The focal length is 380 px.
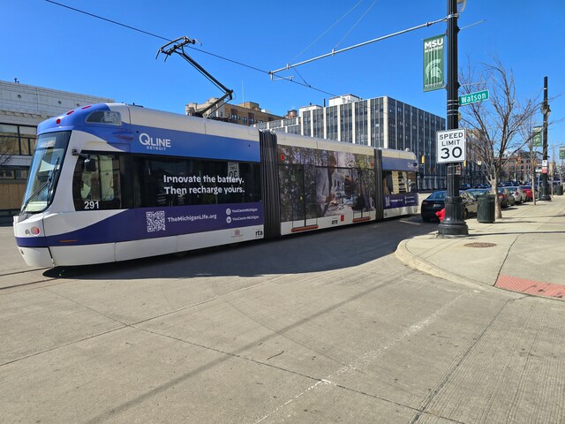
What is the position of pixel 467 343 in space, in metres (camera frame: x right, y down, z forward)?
(2.12, 1.50, 4.39)

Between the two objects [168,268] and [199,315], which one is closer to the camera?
[199,315]

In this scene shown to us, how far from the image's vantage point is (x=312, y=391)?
3.35 m

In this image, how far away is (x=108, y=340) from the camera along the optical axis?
460 centimetres

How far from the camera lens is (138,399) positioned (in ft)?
10.7

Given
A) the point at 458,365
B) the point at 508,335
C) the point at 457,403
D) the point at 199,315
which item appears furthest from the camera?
the point at 199,315

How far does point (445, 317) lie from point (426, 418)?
2.63m

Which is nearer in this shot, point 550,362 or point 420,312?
point 550,362

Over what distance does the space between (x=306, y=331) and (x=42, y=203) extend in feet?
20.5

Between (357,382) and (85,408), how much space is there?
2.32 m

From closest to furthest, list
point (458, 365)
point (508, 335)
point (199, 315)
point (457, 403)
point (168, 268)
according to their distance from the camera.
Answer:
point (457, 403) < point (458, 365) < point (508, 335) < point (199, 315) < point (168, 268)

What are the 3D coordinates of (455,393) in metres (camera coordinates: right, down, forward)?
(1.49, 1.56, 3.29)

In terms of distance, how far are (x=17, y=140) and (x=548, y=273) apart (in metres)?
38.3

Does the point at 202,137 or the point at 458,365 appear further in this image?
the point at 202,137

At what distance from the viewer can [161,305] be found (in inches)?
238

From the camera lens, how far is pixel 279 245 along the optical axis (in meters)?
12.2

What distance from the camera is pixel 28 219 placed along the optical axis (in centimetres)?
780

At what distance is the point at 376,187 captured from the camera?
18188 mm

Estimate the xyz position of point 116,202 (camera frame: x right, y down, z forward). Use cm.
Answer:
(-362, -20, 840)

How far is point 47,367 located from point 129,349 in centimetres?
79

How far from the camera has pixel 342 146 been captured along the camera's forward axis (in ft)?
52.0

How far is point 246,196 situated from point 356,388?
851 centimetres

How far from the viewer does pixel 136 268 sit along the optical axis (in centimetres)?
908
